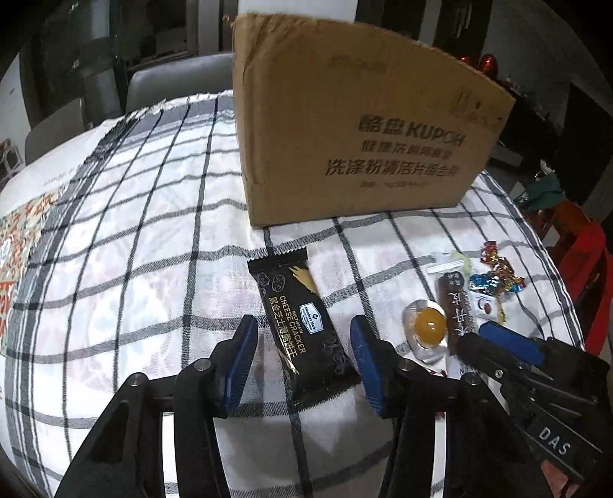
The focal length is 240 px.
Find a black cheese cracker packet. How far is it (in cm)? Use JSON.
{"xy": [316, 362], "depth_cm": 11.9}
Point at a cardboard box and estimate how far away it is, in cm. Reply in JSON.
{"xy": [354, 118], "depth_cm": 11.9}
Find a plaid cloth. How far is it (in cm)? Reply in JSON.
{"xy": [137, 279], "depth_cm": 14.6}
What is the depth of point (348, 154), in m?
0.141
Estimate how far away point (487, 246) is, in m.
0.187
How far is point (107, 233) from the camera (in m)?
0.168
